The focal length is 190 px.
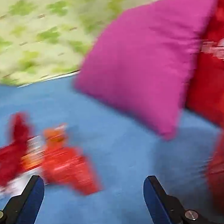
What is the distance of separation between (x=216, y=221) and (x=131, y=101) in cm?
28.1

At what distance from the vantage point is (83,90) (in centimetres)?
51.7

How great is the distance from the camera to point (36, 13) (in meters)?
0.784

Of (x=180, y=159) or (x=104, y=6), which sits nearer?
(x=180, y=159)

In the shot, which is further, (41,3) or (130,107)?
(41,3)

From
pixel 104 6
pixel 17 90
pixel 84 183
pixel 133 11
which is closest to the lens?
pixel 84 183

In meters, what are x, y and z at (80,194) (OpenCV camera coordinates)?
(-0.047, 0.128, 0.263)

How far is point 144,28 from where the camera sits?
389mm

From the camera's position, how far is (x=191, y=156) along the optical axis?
1.127 feet

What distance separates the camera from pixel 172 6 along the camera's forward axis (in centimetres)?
36.6

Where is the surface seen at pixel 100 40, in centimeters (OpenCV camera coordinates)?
(-3.0, -20.3, 49.5)

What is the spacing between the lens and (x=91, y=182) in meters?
0.250

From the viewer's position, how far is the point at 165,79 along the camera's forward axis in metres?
0.351

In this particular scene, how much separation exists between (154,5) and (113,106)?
0.288m

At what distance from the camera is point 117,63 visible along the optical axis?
15.92 inches

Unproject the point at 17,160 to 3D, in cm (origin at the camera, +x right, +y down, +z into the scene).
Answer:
(-13.7, 6.9, 23.7)

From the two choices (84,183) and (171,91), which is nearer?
(84,183)

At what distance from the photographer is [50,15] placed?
814 millimetres

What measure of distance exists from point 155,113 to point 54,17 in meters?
0.765

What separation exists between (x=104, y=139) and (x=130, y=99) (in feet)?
0.324

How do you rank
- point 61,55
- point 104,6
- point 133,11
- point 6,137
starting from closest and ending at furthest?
point 6,137 → point 133,11 → point 104,6 → point 61,55

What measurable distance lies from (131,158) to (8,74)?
67.5cm

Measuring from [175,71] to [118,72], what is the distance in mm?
125
